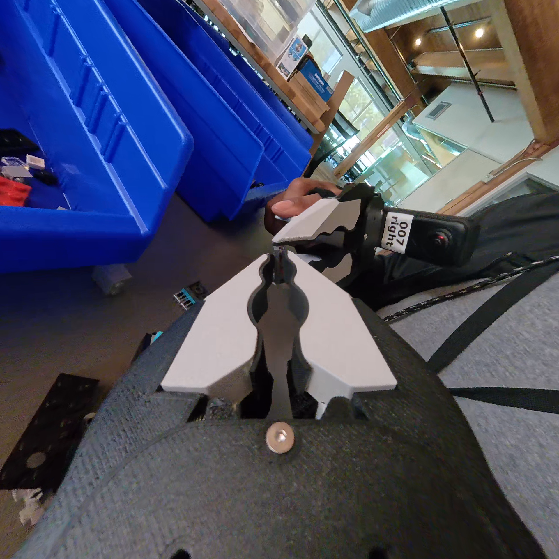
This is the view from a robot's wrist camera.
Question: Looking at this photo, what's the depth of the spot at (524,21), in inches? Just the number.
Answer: 92.2

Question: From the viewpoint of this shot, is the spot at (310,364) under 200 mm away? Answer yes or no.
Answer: Yes

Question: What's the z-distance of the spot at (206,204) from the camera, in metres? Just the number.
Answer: 0.242

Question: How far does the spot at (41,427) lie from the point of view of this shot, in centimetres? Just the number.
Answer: 9.0

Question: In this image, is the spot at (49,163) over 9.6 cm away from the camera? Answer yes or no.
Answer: Yes

